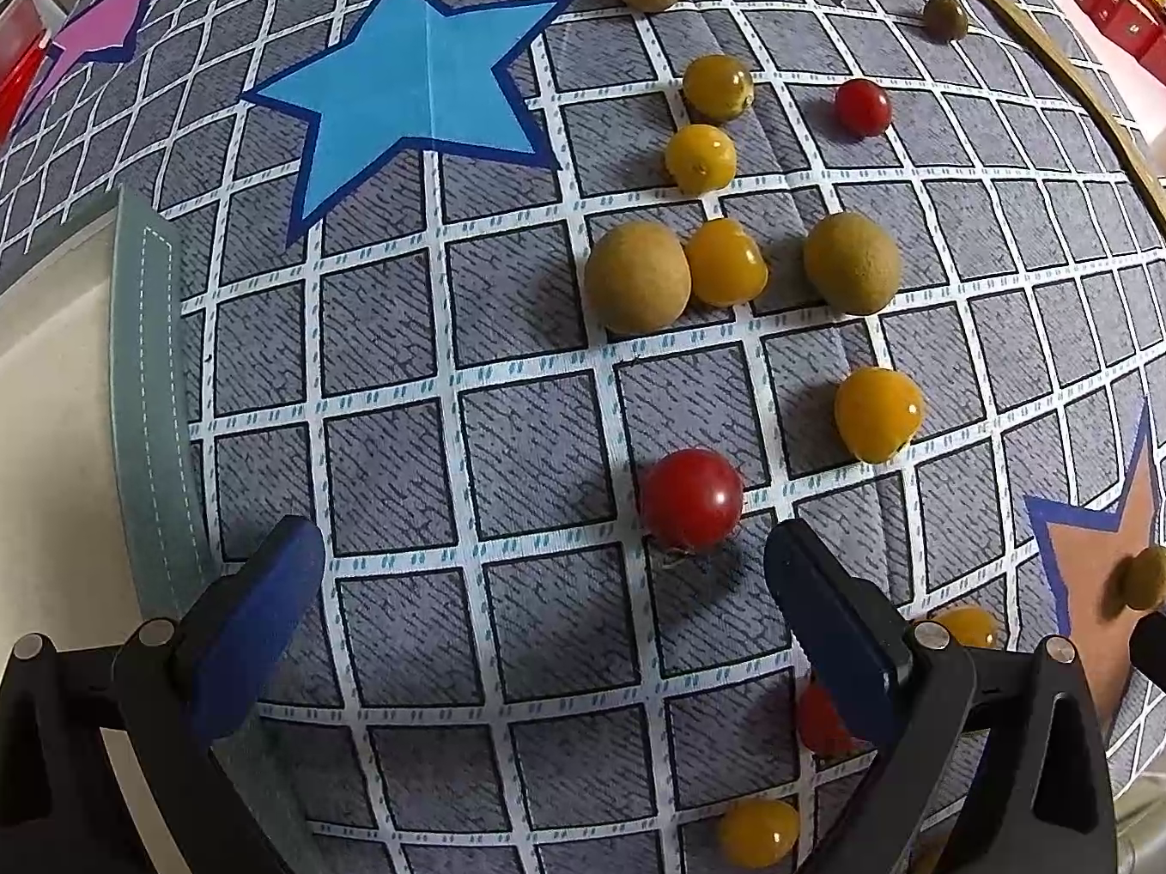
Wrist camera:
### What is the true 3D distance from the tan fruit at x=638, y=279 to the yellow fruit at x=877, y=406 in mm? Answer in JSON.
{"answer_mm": 65}

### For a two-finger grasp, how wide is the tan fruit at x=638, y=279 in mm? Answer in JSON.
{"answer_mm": 24}

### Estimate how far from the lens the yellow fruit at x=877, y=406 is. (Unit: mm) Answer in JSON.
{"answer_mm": 107}

